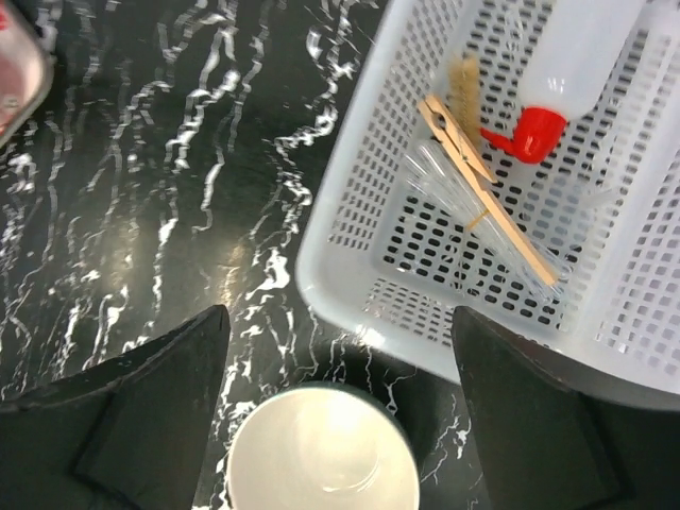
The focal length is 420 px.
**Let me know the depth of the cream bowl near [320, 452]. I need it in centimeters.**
38.8 centimeters

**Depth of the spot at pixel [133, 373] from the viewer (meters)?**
0.085 meters

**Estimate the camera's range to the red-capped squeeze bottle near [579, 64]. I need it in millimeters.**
297 millimeters

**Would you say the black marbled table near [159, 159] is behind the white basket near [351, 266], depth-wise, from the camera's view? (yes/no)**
yes

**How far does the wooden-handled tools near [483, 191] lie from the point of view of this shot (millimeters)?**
322 millimeters

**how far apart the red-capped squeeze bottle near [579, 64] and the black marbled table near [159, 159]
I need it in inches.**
15.0 inches

